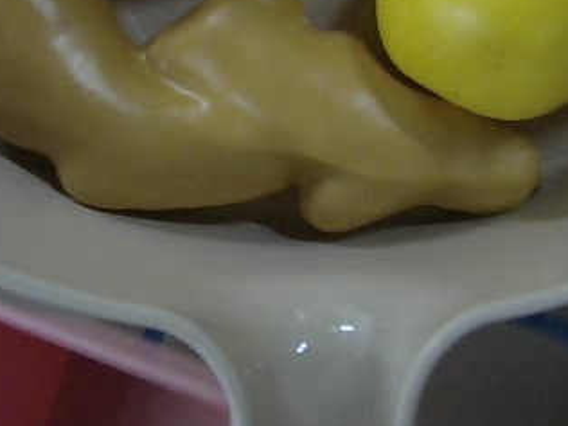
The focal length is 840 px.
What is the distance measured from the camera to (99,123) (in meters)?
0.16

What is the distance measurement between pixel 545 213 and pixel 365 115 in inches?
1.50

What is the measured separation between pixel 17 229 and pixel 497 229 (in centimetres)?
8.9

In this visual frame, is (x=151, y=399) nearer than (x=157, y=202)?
No

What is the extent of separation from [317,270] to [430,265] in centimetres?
2.0

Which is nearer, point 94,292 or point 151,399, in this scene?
point 94,292

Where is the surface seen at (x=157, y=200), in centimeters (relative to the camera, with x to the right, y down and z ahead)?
(-2.5, -0.3, 16.7)

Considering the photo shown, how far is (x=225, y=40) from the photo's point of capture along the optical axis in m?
0.16

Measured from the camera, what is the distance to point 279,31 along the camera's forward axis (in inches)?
6.34

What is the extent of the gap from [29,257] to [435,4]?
82 mm

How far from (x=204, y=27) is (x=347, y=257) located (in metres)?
0.05

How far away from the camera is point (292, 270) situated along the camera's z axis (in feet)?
0.51

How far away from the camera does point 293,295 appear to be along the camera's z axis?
147mm

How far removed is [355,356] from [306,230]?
4.3 cm

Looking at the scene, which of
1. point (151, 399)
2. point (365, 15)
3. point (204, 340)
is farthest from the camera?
point (151, 399)

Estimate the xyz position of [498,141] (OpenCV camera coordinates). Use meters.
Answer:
(0.041, -0.014, 0.161)

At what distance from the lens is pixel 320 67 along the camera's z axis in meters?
0.16

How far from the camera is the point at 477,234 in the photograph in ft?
0.52

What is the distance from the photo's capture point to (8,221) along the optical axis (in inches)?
6.07

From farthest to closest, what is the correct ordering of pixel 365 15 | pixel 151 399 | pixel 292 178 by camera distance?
1. pixel 151 399
2. pixel 365 15
3. pixel 292 178

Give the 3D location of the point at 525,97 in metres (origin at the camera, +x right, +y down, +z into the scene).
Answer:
(0.042, -0.020, 0.147)

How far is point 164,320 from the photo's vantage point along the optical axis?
0.14 metres

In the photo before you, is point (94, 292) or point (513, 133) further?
point (513, 133)
